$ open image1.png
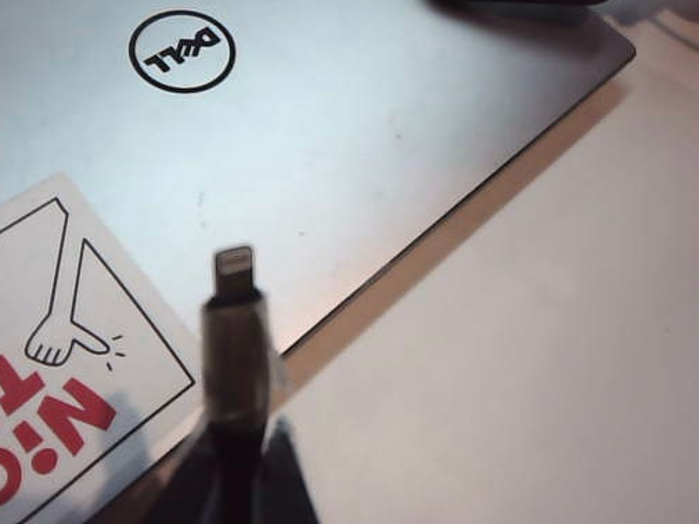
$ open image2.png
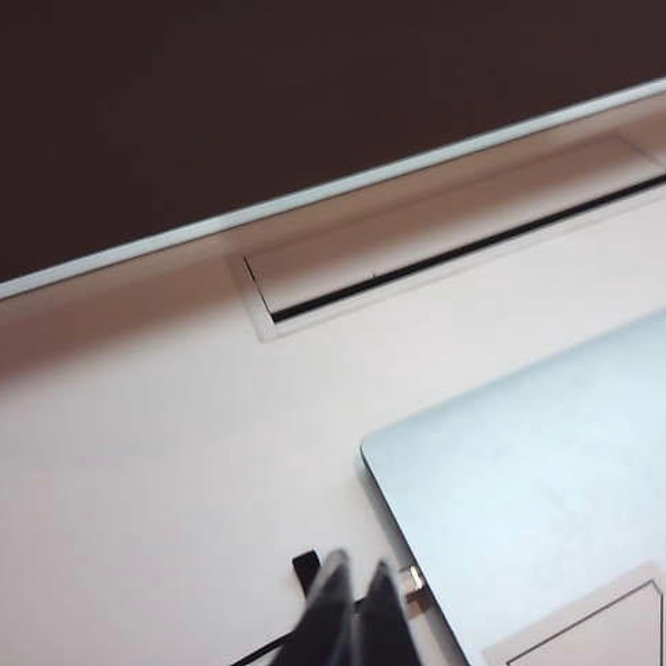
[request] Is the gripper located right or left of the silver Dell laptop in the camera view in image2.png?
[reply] left
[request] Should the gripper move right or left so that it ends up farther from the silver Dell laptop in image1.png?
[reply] right
